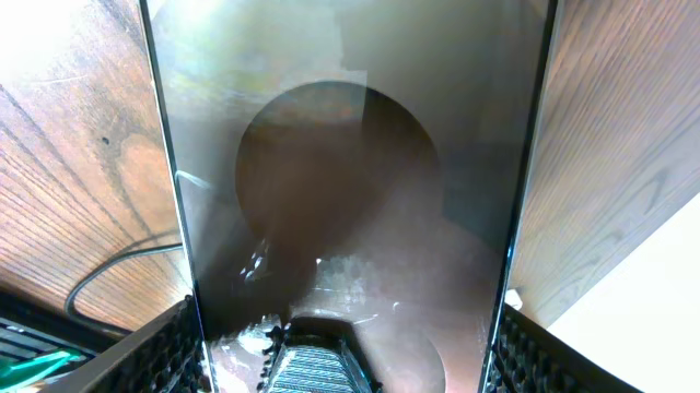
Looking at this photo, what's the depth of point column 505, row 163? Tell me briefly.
Roughly 0.072 metres.
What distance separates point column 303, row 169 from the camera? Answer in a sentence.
That's 0.075 metres.
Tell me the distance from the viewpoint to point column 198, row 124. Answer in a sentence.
Point column 198, row 124 sits about 0.073 metres away.
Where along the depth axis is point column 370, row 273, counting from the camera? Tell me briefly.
0.083 metres from the camera.
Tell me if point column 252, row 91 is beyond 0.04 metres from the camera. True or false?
true
